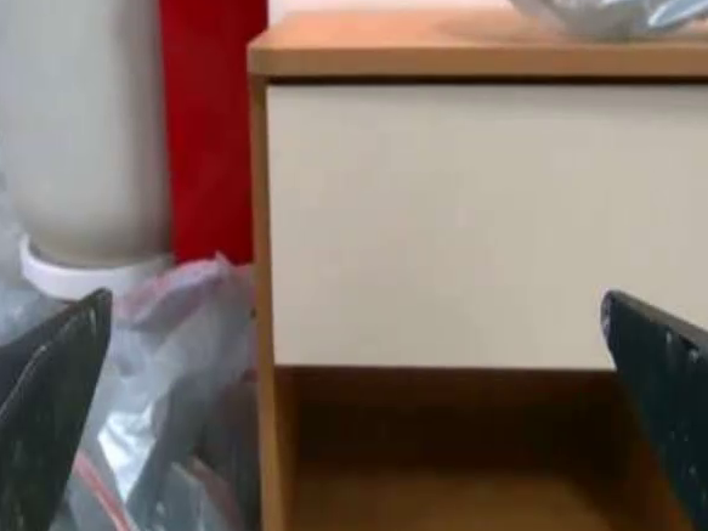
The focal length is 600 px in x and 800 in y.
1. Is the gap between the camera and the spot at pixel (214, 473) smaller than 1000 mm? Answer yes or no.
Yes
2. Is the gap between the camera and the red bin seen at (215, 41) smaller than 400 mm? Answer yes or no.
No
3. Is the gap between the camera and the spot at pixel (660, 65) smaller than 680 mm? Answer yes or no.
Yes
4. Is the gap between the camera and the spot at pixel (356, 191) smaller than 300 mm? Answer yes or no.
No
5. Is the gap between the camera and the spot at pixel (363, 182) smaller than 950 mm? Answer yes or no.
Yes
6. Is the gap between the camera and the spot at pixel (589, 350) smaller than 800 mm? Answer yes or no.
Yes
